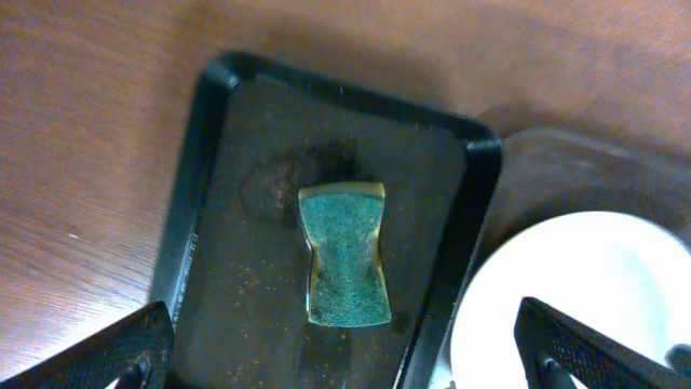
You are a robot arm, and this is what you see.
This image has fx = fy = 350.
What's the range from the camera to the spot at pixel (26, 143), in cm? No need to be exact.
25 centimeters
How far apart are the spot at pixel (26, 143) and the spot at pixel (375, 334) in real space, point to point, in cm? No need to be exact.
29 centimeters
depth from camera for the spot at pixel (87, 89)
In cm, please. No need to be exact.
24 centimeters
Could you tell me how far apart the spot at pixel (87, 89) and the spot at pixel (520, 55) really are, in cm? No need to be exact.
31 centimeters
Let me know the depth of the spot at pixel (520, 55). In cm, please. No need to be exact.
25 centimeters
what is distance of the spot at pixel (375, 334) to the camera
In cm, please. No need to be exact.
26 centimeters
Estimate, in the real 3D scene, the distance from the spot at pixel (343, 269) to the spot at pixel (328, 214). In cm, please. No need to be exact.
4 centimeters
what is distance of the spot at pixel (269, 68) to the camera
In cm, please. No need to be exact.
22 centimeters
